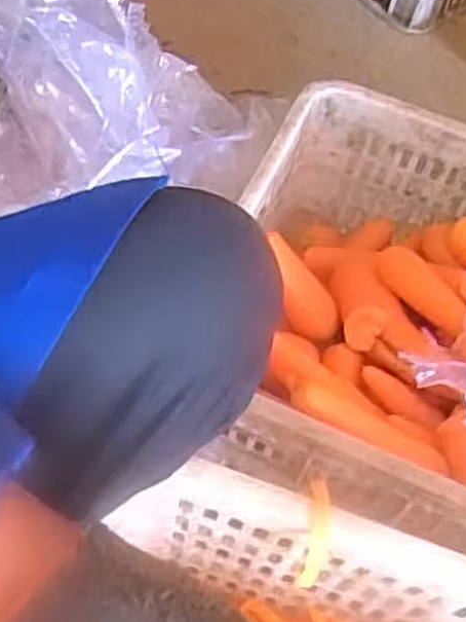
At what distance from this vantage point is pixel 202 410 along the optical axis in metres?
0.440

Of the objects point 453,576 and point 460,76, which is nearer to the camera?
point 453,576

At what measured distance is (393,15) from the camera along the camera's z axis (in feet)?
4.087

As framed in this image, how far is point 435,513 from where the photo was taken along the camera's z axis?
0.615m

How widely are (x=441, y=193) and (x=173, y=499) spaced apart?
457 millimetres

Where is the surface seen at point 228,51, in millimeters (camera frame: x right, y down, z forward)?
(-7, -414, 1277)

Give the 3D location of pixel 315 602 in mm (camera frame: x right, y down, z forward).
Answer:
(65, 228, 654)

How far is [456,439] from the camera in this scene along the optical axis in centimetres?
62.9

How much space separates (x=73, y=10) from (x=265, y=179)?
22.4 centimetres

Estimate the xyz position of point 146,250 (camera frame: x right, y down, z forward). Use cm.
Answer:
(-4.4, -3.1, 40.9)

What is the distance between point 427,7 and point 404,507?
0.873 meters

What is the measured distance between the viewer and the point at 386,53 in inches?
48.33

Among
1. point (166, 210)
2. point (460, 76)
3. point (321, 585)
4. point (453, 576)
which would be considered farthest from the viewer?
point (460, 76)

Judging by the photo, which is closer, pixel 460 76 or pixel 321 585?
pixel 321 585

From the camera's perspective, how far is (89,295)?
394 mm

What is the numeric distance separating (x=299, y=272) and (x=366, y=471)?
8.06 inches

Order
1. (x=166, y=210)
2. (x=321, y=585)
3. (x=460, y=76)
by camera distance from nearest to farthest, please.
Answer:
(x=166, y=210) → (x=321, y=585) → (x=460, y=76)

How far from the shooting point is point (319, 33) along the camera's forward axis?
1.260 metres

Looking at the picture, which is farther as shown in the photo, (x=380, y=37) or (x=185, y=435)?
(x=380, y=37)

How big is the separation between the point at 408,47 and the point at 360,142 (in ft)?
1.589

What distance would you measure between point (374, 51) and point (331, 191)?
45.3cm

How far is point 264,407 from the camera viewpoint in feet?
1.949

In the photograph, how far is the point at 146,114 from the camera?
67.1cm
